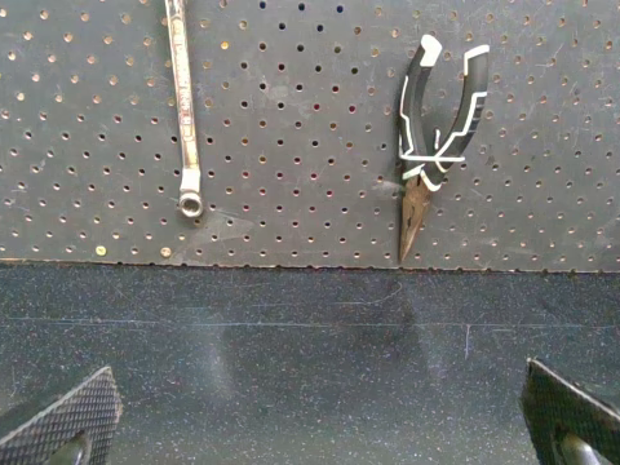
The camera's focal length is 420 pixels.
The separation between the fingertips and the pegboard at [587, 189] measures 13 inches.
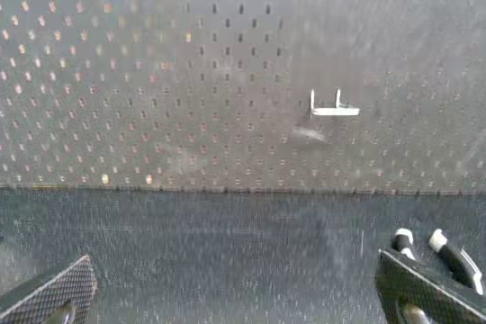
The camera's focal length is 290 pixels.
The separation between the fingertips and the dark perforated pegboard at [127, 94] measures 10 inches.
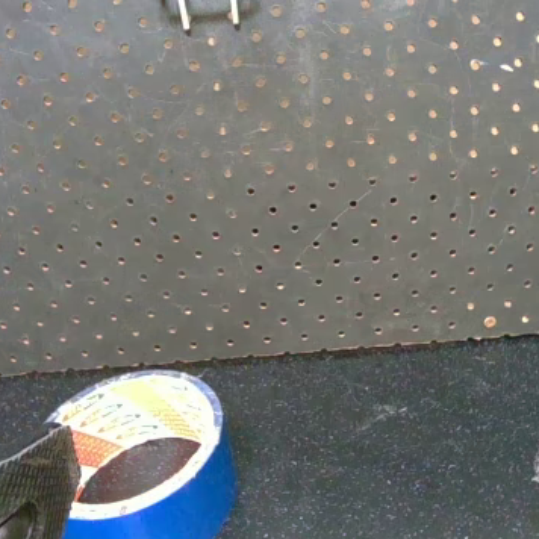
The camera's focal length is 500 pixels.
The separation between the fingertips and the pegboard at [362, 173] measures 9 inches.
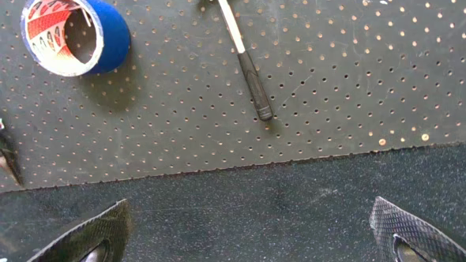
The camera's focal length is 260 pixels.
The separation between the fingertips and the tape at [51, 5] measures 13 inches.
